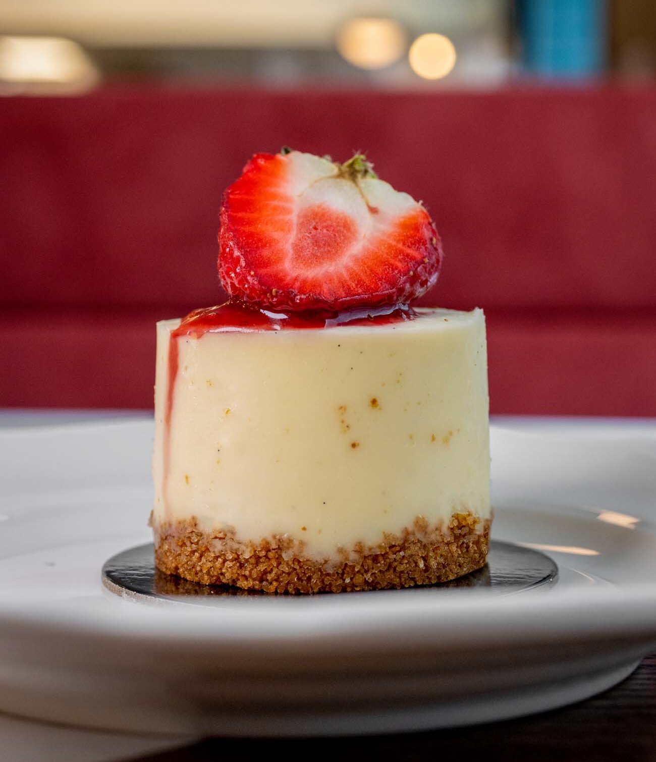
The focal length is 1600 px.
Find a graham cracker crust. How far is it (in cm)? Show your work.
Pixel: (331, 575)
Endpoints: (155, 561), (487, 554)
Apparent size = sqrt((487 - 155)**2 + (561 - 554)**2) = 332 px
True size ~ 6.2 cm
Distance from the camera = focal length * true size / apparent size = 1600 * 6.2 / 332 = 29.9 cm
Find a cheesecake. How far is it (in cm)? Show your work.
Pixel: (321, 441)
Endpoints: (157, 444), (486, 441)
Apparent size = sqrt((486 - 157)**2 + (444 - 441)**2) = 329 px
True size ~ 6.1 cm
Distance from the camera = focal length * true size / apparent size = 1600 * 6.1 / 329 = 29.7 cm
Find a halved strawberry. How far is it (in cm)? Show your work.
Pixel: (324, 236)
Endpoints: (222, 221), (441, 253)
Apparent size = sqrt((441 - 222)**2 + (253 - 221)**2) = 221 px
True size ~ 4.1 cm
Distance from the camera = focal length * true size / apparent size = 1600 * 4.1 / 221 = 29.7 cm
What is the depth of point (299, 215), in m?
0.297
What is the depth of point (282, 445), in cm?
29.3
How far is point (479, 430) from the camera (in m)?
0.312
